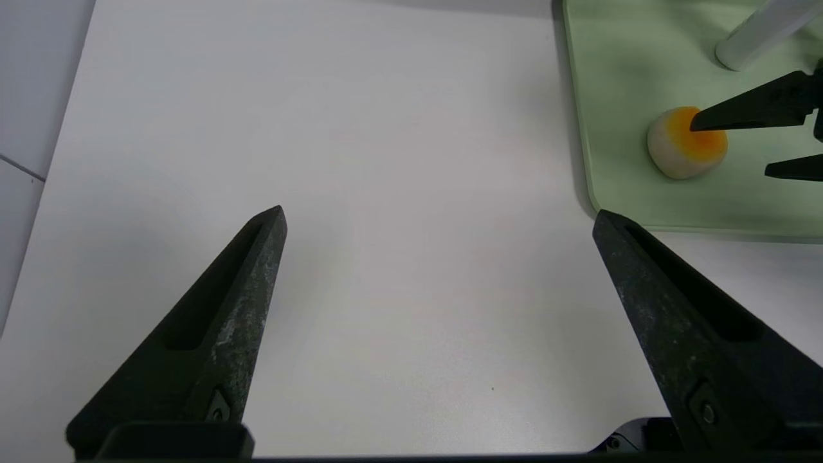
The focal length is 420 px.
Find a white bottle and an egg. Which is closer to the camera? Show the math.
White bottle: at (753, 37), depth ≈ 38.0 cm
Egg: at (687, 152), depth ≈ 34.3 cm
Depths: 34.3 < 38.0
Answer: egg
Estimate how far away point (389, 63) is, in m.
0.371
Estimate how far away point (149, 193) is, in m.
0.311
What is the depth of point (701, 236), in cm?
35.4
